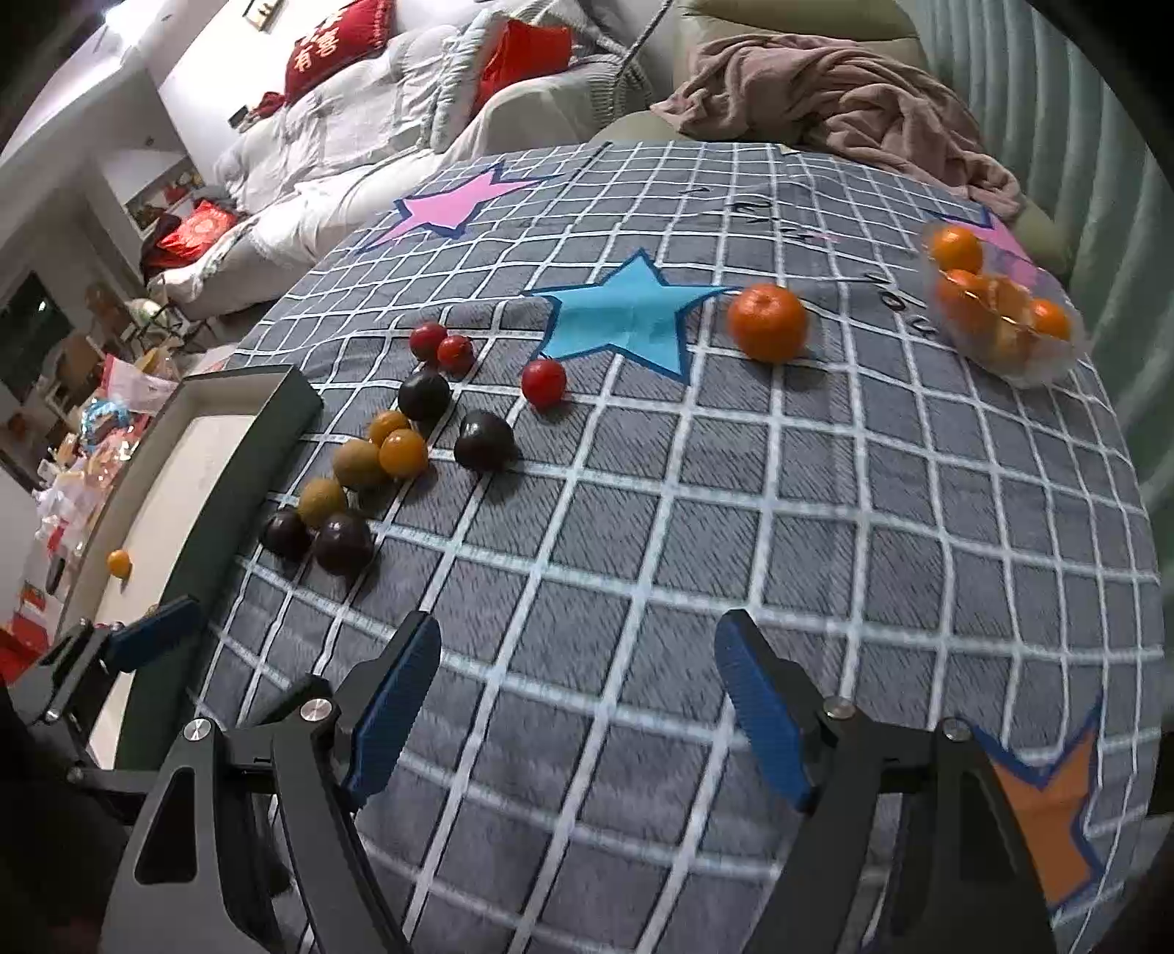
Input: Relative to the grey checked cloth seen at [935, 534], which way is the red cherry tomato seen at [544, 379] in the photo: right or left?
Output: Left
Input: Based on the image, is the red cherry tomato seen at [544, 379] less than 9 mm across?
Output: No
